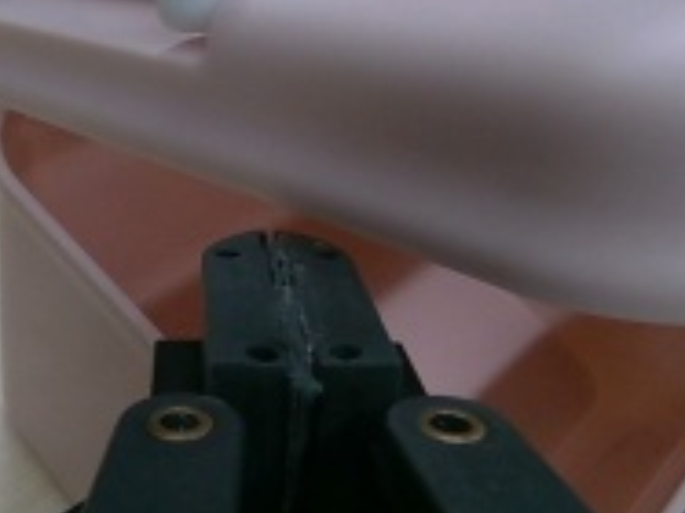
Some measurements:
Prompt: Camera distance of the spot at <221, 148>? Tell me briefly.
Response: The spot at <221, 148> sits about 10.2cm away.

Prompt: The spot at <470, 108> — depth? Tell me briefly.
Response: The camera is 8.2cm from the spot at <470, 108>.

Prompt: the camera and the spot at <327, 463> less than 10cm apart?
Response: yes

